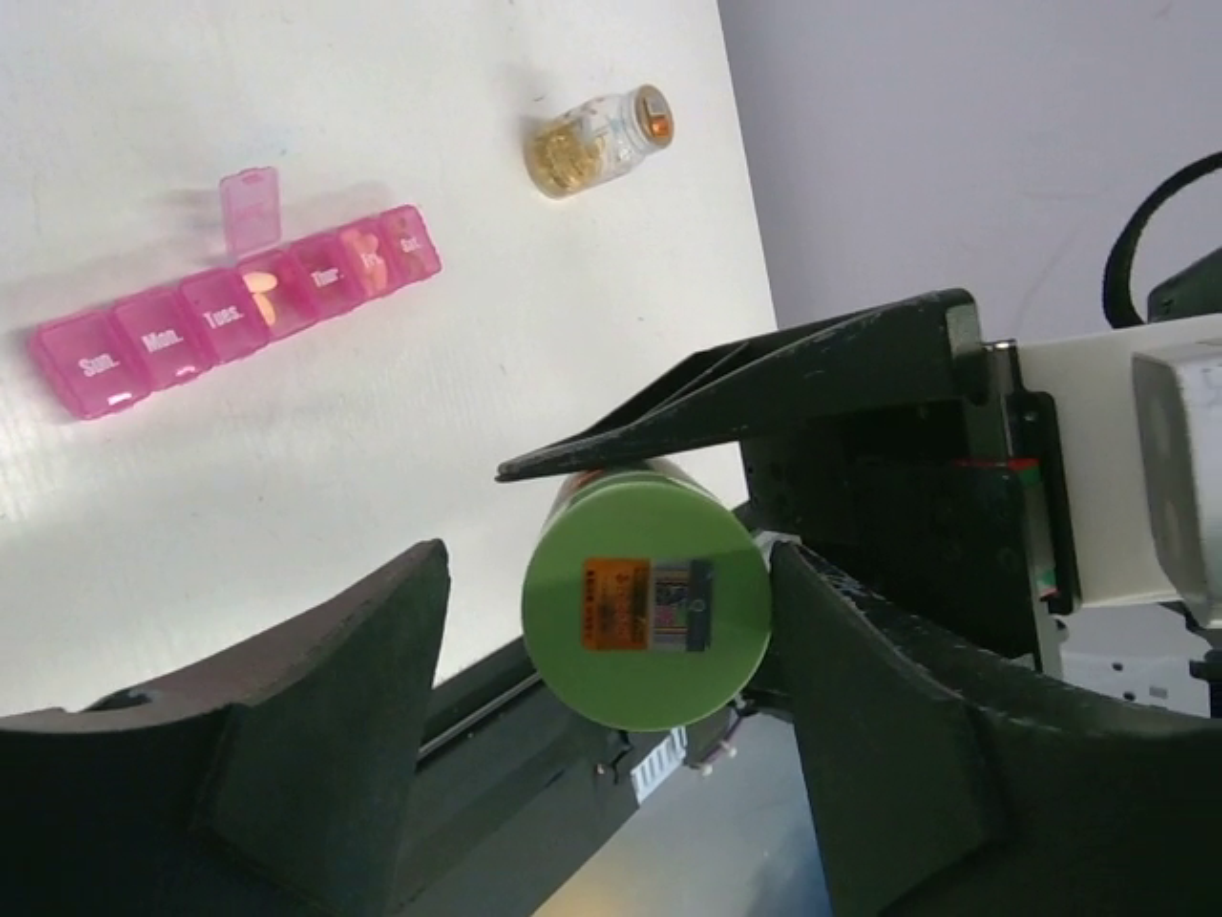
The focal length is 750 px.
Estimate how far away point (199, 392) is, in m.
0.342
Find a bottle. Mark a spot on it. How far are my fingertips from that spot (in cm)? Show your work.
Where the fingertips would meet: at (606, 556), depth ≈ 14.9 cm
Bottle: at (604, 138), depth ≈ 47.4 cm
Ahead = object depth - fingertip depth = 47.4 - 14.9 = 32.5 cm
Right of the fingertips ≈ -0.5 cm
Down from the fingertips ≈ -22.8 cm
Total distance = sqrt(ahead^2 + right^2 + down^2) = sqrt(32.5^2 + (-0.5)^2 + (-22.8)^2) = 39.7 cm
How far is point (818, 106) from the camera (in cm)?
72.7
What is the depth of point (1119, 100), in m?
0.591
